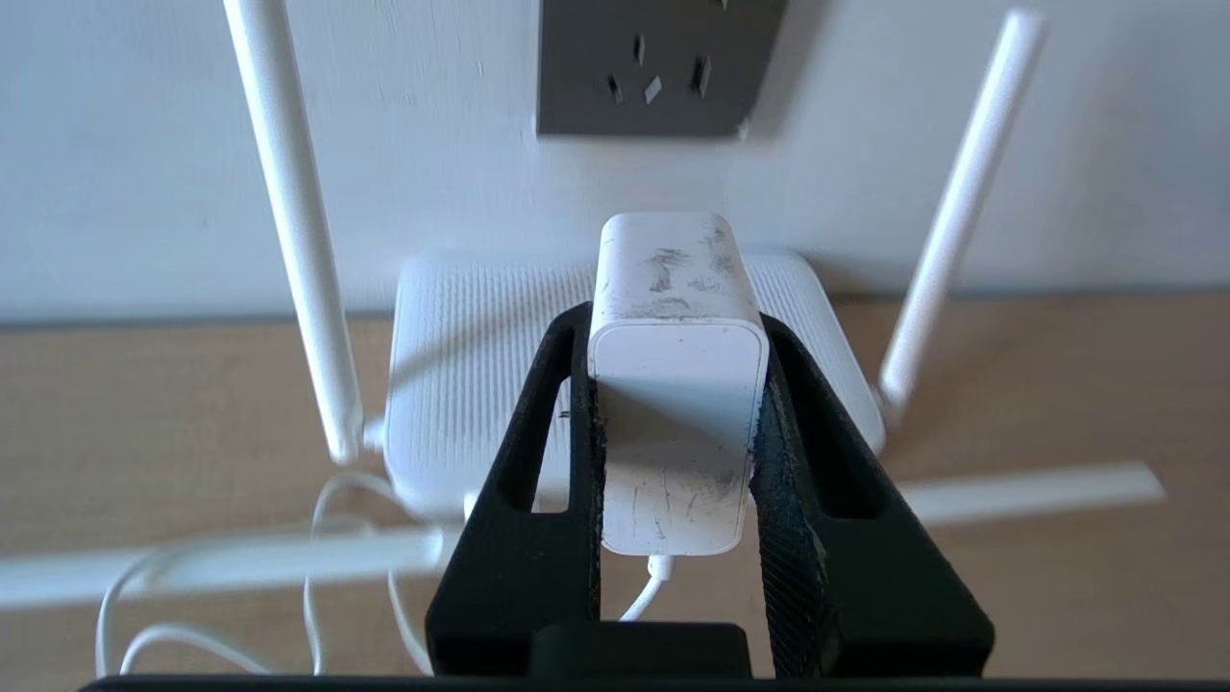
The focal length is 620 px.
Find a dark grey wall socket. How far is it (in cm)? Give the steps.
Position in the image: (652, 66)
Opposite edges: (538, 70), (769, 70)
Span in pixels = 769 - 538 = 231 px
Actual span ≈ 9.2 cm
Depth = focal length · actual span / span in pixels = 620 · 9.2 / 231 = 24.7 cm
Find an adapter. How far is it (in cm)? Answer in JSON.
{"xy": [674, 383], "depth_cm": 10.5}
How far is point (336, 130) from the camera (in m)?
0.247
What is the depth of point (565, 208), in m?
0.295
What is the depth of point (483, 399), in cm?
24.7
